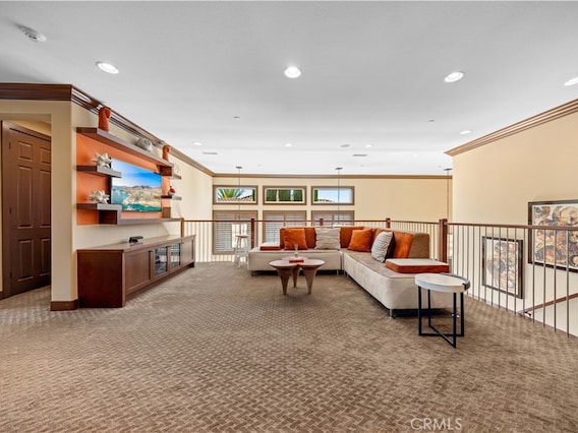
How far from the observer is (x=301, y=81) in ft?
9.95

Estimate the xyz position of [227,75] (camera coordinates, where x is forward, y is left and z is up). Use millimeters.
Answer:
(2943, 659, 1524)

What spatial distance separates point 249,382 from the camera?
1.87m

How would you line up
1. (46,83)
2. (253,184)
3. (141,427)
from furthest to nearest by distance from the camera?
(253,184), (46,83), (141,427)

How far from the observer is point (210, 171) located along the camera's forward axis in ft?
29.6

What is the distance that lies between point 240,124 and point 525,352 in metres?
4.48

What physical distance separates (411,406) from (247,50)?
9.92ft

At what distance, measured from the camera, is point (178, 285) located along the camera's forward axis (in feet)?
14.9

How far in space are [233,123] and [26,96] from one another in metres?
2.49

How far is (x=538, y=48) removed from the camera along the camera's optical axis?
7.65 feet

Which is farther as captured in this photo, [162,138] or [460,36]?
[162,138]

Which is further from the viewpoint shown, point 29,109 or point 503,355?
point 29,109

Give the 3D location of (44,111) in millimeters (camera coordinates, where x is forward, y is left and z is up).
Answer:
(3343, 2934, 1266)

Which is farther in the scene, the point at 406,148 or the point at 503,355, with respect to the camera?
the point at 406,148

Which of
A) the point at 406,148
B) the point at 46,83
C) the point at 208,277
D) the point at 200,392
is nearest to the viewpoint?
the point at 200,392

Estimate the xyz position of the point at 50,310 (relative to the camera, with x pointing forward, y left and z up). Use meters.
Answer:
(3.36, 2.88, -1.14)

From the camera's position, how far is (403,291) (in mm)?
3004

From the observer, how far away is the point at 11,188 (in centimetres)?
393

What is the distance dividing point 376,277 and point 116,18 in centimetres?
357

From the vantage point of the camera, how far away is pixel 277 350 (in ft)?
7.58

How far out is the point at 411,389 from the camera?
1.76m

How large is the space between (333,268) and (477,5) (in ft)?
13.9

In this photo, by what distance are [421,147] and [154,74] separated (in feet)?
17.2
